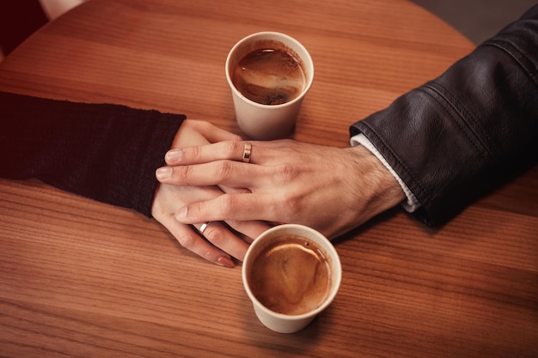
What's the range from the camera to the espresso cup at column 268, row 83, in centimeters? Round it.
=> 54 cm
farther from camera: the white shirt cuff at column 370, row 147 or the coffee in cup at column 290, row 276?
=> The white shirt cuff
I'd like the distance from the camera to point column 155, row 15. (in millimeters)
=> 610 mm
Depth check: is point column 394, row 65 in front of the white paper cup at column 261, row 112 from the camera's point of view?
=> No
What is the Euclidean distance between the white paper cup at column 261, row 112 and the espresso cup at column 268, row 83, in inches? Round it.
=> 2 in
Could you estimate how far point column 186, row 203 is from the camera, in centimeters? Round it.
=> 51 cm
